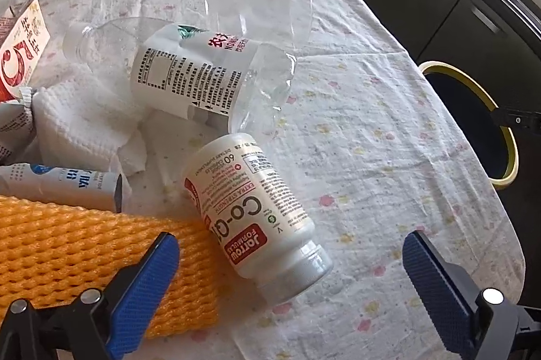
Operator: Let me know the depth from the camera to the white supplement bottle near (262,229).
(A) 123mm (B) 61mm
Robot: (A) 123mm
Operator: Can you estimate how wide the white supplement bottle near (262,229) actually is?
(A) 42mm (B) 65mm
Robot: (A) 42mm
